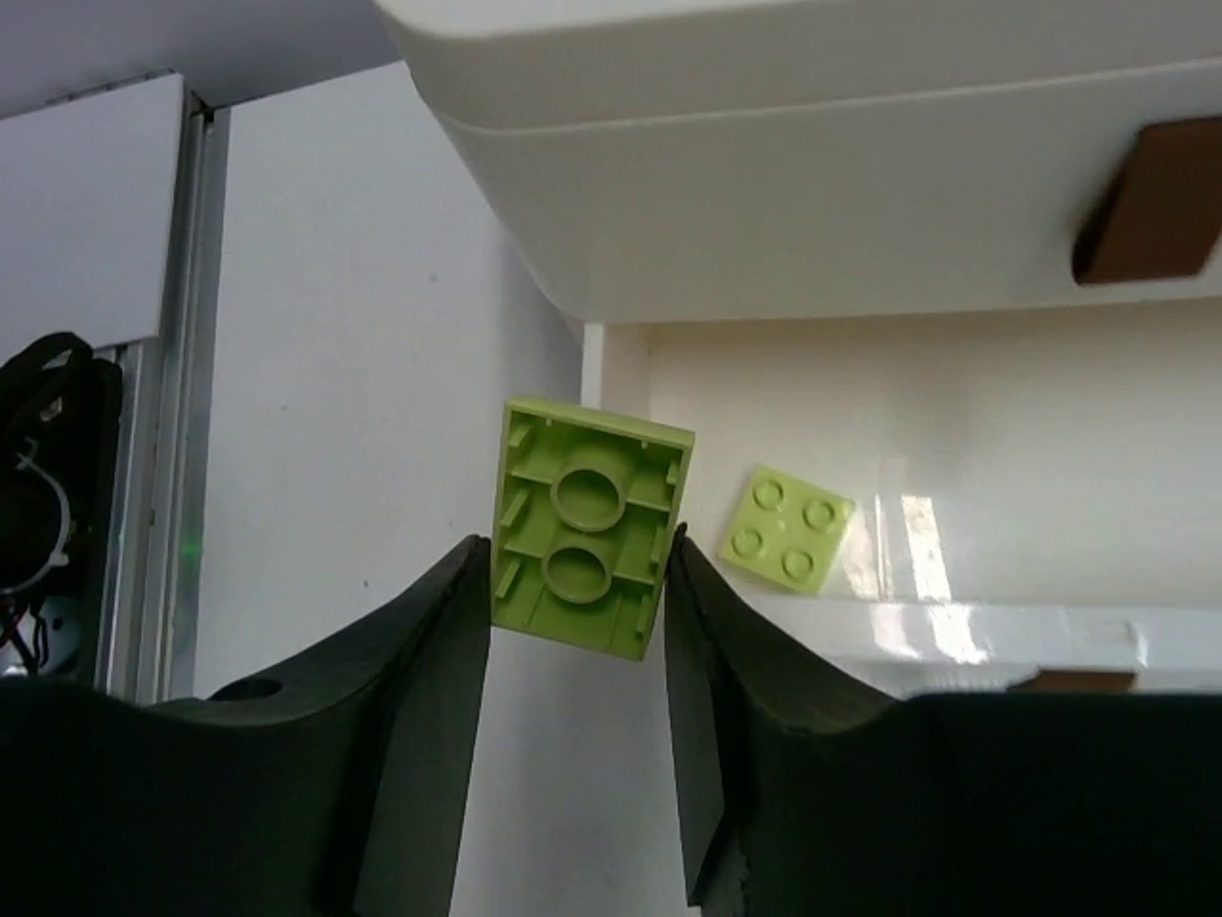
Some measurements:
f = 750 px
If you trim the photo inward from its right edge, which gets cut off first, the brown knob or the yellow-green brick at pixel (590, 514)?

The brown knob

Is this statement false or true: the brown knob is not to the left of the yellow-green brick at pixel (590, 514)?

True

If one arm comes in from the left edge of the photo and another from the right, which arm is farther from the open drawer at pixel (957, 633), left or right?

Left

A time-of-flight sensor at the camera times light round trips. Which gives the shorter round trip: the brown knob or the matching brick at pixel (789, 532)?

The brown knob

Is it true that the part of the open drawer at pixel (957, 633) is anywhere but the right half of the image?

No

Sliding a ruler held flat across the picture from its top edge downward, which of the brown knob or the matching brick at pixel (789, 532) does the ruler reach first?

The brown knob

